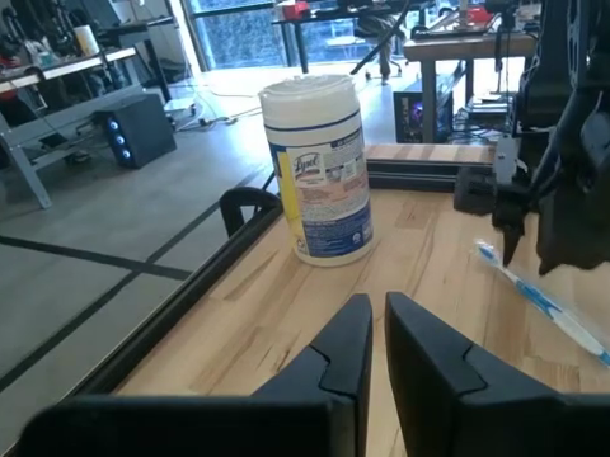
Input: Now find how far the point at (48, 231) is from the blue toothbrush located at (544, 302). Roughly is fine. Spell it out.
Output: three hundred eight centimetres
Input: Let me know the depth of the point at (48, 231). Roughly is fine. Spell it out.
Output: two hundred eighty-two centimetres
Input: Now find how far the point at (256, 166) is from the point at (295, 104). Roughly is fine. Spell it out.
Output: two hundred seventy-four centimetres
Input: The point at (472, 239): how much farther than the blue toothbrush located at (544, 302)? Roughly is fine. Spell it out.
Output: twelve centimetres
